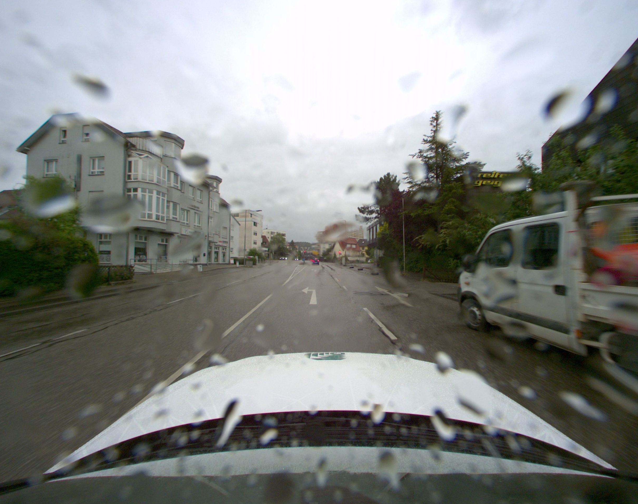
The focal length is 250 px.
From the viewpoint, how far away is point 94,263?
11.6 m

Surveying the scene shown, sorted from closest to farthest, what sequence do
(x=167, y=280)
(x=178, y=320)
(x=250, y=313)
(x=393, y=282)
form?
(x=178, y=320), (x=250, y=313), (x=393, y=282), (x=167, y=280)

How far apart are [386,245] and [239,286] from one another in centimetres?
2028

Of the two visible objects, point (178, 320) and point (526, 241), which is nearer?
point (526, 241)

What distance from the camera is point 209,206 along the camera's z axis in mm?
32668

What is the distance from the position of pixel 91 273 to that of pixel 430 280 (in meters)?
16.9

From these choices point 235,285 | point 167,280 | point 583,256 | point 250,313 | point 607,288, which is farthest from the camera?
point 167,280

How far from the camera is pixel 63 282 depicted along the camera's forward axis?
10421mm

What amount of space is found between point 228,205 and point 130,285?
29636 mm

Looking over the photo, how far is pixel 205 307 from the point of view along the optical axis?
7.83 m

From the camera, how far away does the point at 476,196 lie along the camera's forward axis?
18.4m

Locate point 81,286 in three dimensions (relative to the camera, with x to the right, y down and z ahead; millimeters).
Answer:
(-10517, 1504, 11313)

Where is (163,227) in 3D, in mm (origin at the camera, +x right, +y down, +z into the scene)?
(-13158, -2060, 21646)

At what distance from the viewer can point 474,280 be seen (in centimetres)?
508

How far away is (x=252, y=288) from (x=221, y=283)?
3.41m

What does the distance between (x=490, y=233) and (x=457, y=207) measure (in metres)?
13.7

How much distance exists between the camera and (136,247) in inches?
857

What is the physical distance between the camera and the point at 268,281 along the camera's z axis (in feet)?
51.0

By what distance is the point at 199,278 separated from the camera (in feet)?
59.2

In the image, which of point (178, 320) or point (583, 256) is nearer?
point (583, 256)

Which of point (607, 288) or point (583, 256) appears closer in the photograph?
point (607, 288)

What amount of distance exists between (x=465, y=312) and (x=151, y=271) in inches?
868

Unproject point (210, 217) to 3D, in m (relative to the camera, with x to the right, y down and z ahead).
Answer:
(-14.18, -4.44, 33.51)
